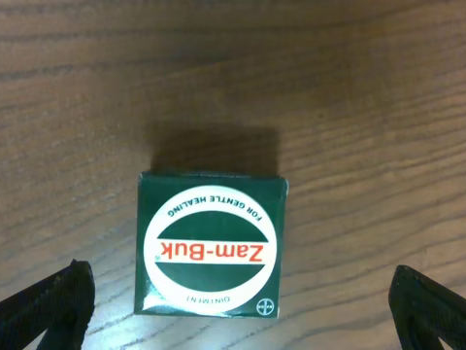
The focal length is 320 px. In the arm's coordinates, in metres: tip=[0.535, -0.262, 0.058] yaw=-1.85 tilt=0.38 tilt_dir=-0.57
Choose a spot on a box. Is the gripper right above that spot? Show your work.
Box: at (212, 246)
Where the gripper would land: (230, 251)
Gap right in the image ≈ -0.008 m
Gap up in the image ≈ 0.002 m
Image right, in the arm's axes = (cos(yaw), sin(yaw)) = (cos(-1.85), sin(-1.85)) = (-0.276, -0.961)
Image up, in the arm's axes = (-sin(yaw), cos(yaw)) = (0.961, -0.276)
Move = gap right × image right + gap up × image up = -0.008 × (-0.276, -0.961) + 0.002 × (0.961, -0.276) = (0.004, 0.007) m
Target = tip + move = (0.535, -0.262) + (0.004, 0.007) = (0.539, -0.255) m
Distance to move = √(0.004² + 0.007²) = 0.008 m
Lined up (within 0.02 m)? 0.008 < 0.02, so yes
